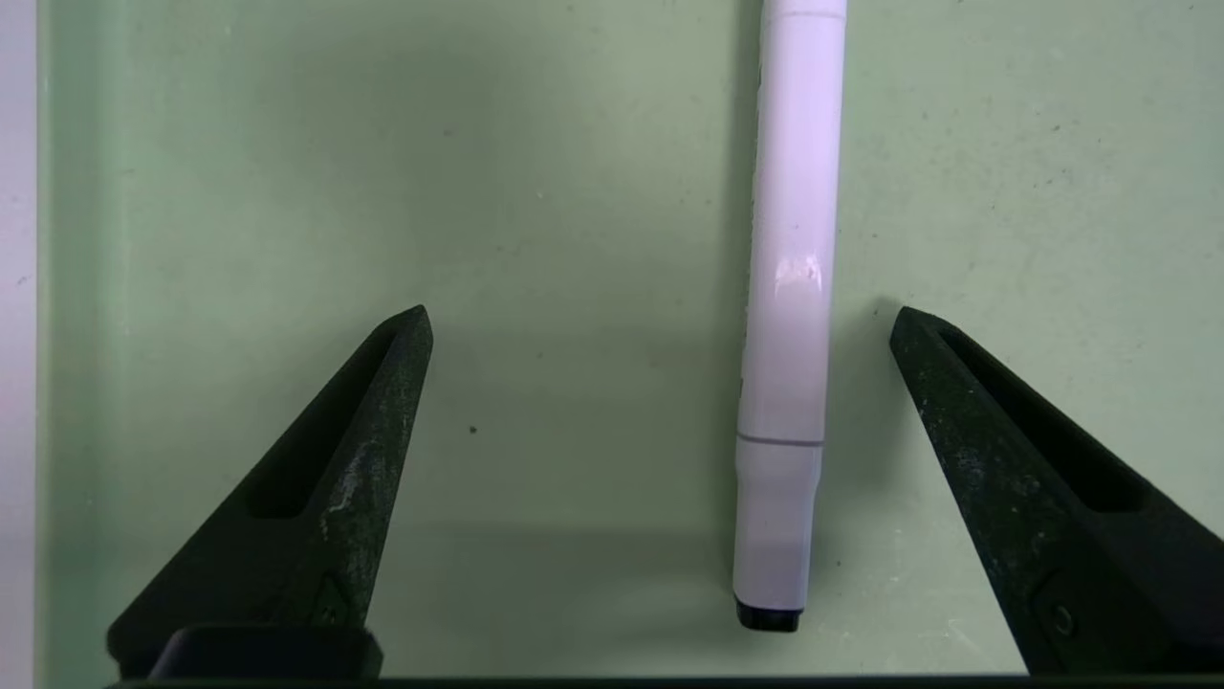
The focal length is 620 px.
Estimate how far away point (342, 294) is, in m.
0.137
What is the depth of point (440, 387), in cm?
13.6
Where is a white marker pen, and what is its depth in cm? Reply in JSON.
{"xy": [790, 315], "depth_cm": 11.8}
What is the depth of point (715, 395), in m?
0.134
